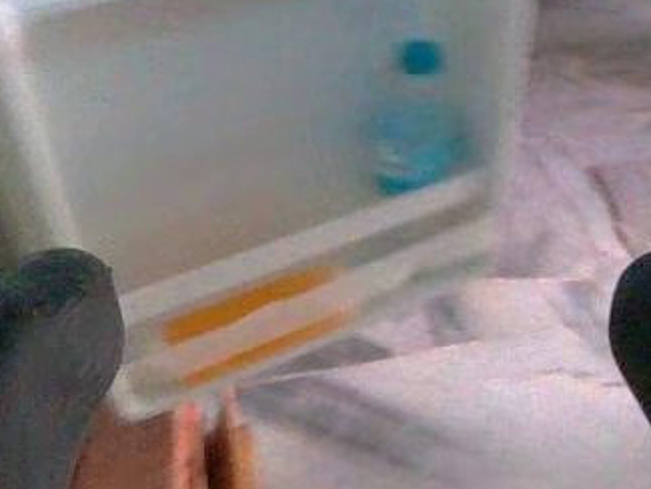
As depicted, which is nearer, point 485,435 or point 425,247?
point 425,247

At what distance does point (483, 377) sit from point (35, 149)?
70.3 centimetres

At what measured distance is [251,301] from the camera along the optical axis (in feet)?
1.951

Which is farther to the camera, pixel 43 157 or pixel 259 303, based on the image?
pixel 259 303

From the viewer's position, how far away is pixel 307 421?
974 millimetres

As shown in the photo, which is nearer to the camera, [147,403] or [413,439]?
[147,403]

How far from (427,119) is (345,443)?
0.489 meters

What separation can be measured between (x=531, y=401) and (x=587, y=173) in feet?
1.536

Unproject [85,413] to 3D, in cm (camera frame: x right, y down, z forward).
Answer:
(-2.7, 1.9, 9.2)

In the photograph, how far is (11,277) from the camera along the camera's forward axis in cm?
8.7

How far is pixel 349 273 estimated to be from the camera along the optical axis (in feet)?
1.995

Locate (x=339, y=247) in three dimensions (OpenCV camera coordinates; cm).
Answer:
(1.0, 0.2, 58.8)

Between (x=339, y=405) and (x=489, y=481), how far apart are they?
0.194 m

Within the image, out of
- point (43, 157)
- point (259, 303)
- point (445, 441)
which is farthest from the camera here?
point (445, 441)

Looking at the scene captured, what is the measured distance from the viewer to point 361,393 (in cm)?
100.1

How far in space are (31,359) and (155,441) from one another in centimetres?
68.6

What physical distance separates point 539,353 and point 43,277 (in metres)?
1.011

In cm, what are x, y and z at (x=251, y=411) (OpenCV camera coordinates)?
(-9.0, 20.1, 98.4)

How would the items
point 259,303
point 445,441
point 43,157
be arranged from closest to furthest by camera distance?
point 43,157 < point 259,303 < point 445,441

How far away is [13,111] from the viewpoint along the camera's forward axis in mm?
436

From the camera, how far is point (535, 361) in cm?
103.2

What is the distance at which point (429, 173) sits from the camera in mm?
606

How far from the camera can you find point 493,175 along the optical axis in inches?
23.87
